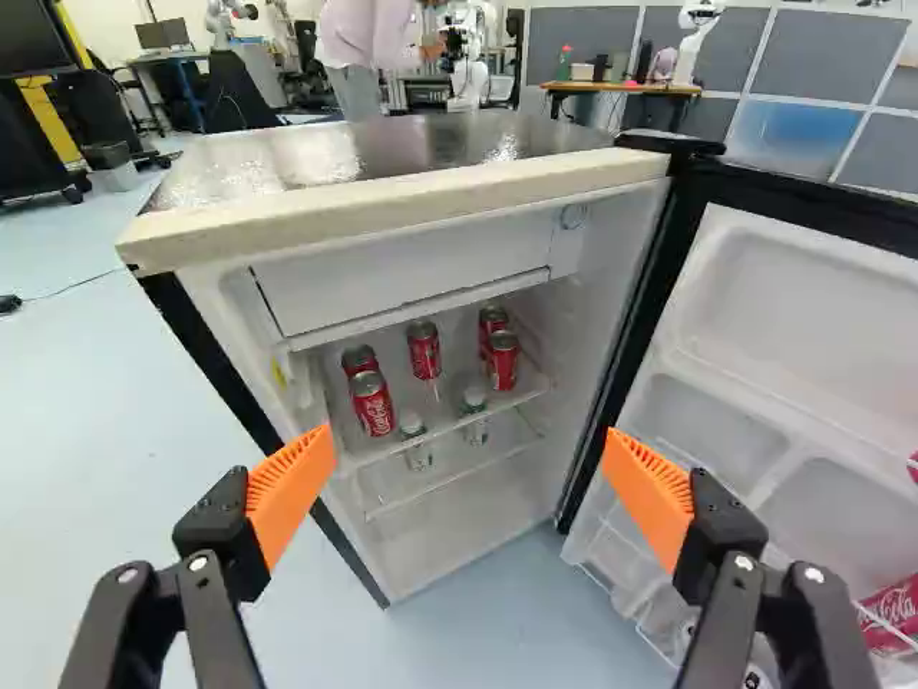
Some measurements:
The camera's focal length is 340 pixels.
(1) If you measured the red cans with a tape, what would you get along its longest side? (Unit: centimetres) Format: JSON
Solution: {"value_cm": 11.1}
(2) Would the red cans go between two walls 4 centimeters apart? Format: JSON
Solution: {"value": false}
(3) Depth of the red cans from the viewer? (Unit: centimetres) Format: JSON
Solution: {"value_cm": 51.5}
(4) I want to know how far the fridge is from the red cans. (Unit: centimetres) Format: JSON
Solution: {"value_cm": 33.4}
